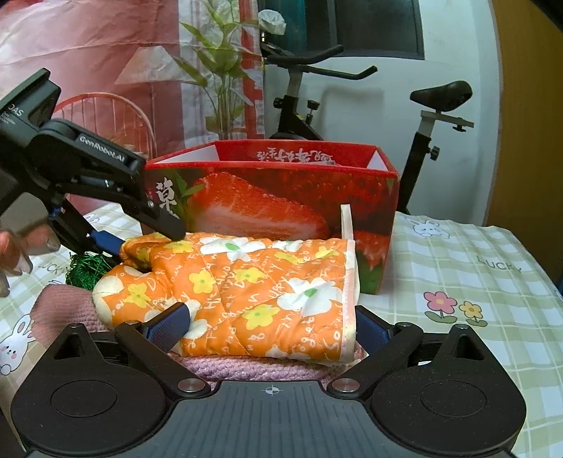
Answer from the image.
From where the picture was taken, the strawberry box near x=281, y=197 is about 24 centimeters away.
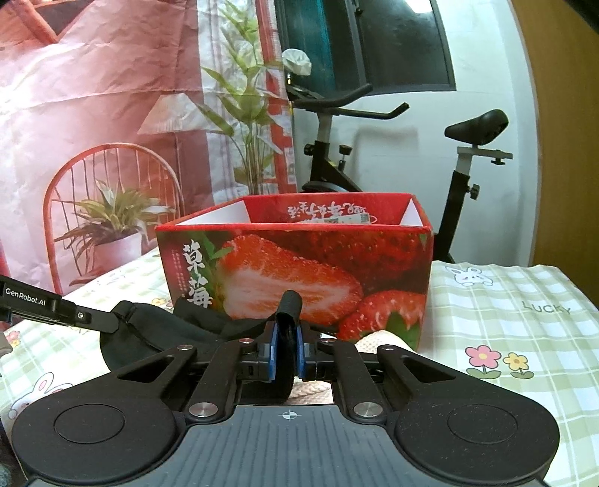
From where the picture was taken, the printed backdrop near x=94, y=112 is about 51 centimeters away.
